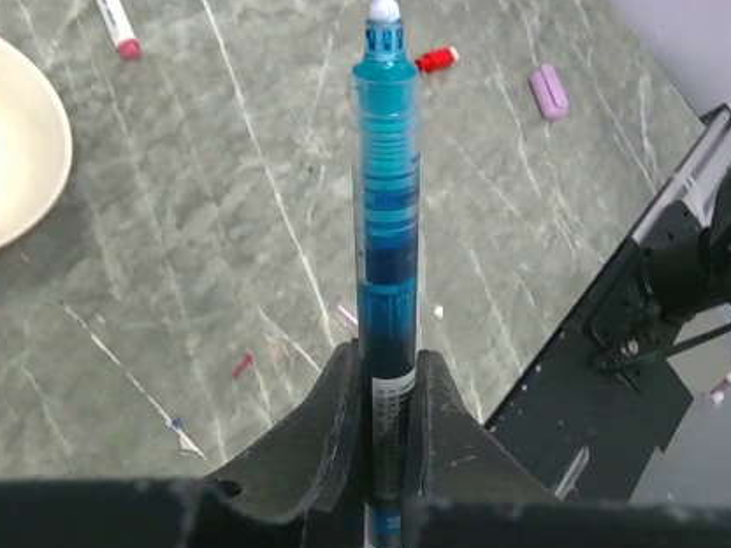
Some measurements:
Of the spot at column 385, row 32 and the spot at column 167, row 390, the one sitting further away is the spot at column 167, row 390.
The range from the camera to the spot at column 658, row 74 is 683 mm.
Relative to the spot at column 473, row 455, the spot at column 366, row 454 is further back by 40 mm.
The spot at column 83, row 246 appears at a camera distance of 361 mm.
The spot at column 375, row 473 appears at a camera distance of 122 mm.
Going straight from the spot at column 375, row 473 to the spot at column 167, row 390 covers 256 mm.
